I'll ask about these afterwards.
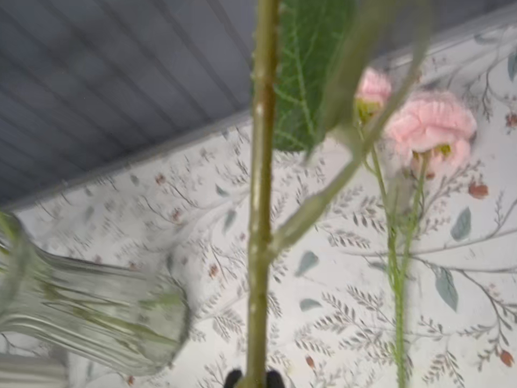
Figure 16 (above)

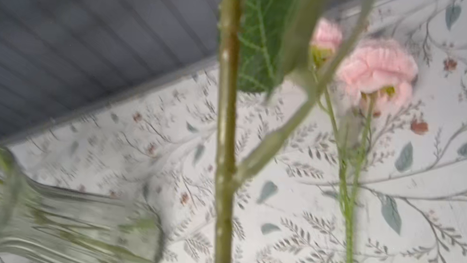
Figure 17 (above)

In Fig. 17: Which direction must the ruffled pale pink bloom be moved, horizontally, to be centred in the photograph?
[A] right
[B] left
B
